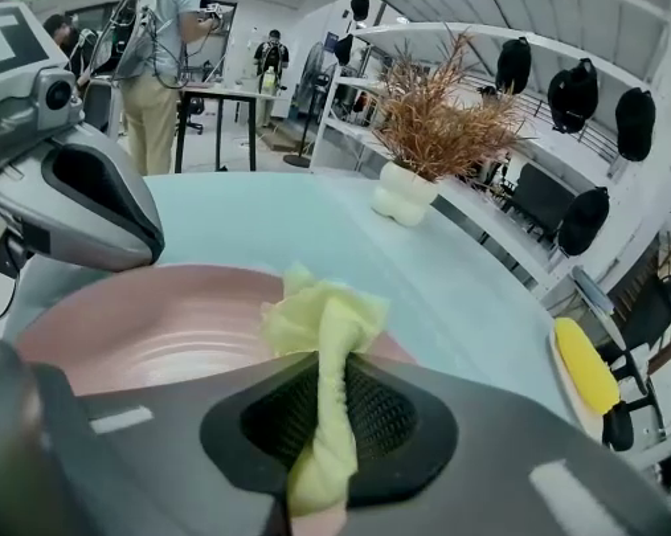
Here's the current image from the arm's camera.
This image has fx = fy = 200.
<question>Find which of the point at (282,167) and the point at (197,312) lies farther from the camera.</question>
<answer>the point at (282,167)</answer>
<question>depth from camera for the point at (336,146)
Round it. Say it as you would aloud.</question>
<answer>eighty-nine inches</answer>
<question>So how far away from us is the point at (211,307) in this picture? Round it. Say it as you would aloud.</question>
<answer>four inches</answer>
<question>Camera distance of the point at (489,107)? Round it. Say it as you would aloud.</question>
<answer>six inches</answer>
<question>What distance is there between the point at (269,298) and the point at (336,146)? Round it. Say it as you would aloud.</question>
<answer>one hundred five inches</answer>
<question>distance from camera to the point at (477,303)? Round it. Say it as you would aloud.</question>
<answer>nine inches</answer>
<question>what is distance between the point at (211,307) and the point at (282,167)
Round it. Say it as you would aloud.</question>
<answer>ninety-one inches</answer>
